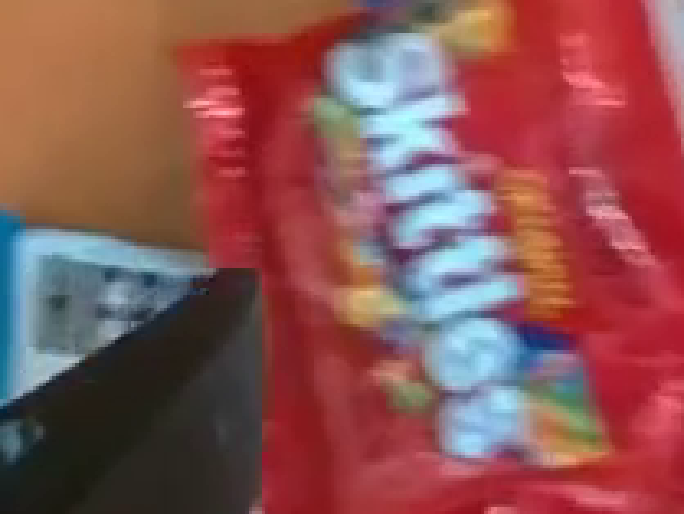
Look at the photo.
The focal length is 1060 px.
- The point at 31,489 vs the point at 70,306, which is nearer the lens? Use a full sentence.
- Comparing the point at 31,489 with the point at 70,306, the nearer to the camera is the point at 31,489.
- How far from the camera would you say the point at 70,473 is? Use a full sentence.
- Looking through the camera, the point at 70,473 is about 2.7 inches away.
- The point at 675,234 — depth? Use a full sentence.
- The distance between the lens and the point at 675,234 is 5.3 inches.
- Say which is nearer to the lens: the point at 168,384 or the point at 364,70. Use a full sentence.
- Of the point at 364,70 and the point at 168,384, the one nearer the lens is the point at 168,384.
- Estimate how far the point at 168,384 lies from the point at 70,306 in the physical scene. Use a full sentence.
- The 3D distance between the point at 70,306 and the point at 168,384 comes to 2.4 inches.
